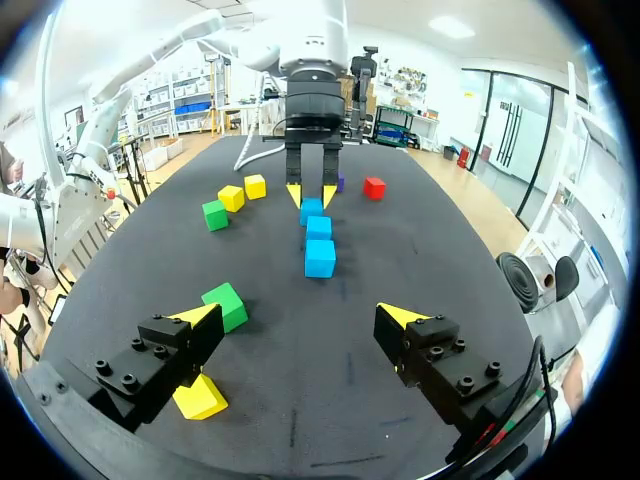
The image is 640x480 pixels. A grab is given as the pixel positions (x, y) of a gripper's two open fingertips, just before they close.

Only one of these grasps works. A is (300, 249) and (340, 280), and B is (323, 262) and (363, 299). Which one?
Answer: A

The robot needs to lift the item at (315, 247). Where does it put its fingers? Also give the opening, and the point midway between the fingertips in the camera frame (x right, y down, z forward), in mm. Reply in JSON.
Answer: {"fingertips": [[295, 262], [341, 264]], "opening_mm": 52, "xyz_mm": [14, 36, 238]}

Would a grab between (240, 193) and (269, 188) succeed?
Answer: Yes

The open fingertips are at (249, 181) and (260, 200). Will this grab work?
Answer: No

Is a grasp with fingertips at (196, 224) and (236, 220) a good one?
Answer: Yes

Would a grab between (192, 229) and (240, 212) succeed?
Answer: Yes

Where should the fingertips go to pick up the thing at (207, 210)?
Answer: [[199, 224], [232, 215]]

